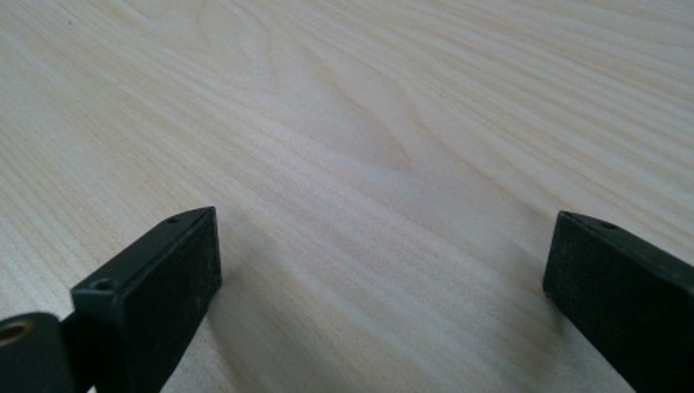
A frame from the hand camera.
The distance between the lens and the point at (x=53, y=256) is 0.102 metres.
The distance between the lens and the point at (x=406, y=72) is 0.136 metres.
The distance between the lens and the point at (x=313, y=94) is 0.131 metres.
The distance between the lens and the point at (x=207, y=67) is 0.137 metres.
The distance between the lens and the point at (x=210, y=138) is 0.122 metres.
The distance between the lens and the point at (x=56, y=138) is 0.122 metres.
